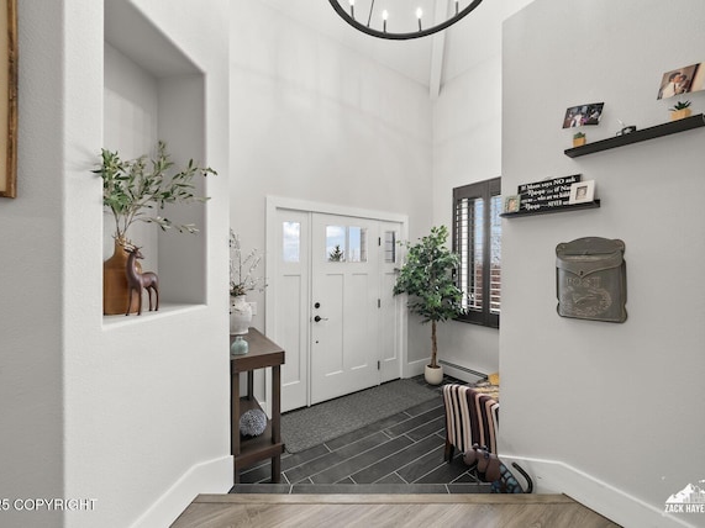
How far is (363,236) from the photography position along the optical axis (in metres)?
3.91

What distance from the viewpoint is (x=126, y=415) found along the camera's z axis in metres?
1.15

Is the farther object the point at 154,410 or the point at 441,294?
the point at 441,294

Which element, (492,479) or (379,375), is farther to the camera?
(379,375)

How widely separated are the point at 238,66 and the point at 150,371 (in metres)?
2.84

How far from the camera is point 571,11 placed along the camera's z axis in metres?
1.55

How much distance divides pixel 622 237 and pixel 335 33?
141 inches

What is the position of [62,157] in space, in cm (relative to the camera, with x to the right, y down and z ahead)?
(-87, -32, 96)

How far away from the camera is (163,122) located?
5.71 ft

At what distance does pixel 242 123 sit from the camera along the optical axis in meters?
2.98

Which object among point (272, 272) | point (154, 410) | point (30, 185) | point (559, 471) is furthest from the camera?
point (272, 272)

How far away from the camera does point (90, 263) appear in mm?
1040

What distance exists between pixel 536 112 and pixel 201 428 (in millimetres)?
2421

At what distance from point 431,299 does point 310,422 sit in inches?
75.1

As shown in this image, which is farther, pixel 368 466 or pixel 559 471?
pixel 368 466

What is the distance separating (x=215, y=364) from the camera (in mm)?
1714

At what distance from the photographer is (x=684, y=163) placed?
120 cm

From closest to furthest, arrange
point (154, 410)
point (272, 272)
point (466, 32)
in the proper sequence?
point (154, 410) → point (272, 272) → point (466, 32)

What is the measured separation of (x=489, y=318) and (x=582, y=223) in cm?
249

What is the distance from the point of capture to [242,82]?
117 inches

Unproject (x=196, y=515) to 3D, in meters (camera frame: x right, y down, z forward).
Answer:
(-0.69, 1.12, 1.41)

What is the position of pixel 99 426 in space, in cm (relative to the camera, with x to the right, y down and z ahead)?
(-83, 53, 105)

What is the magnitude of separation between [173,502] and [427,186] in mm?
4220
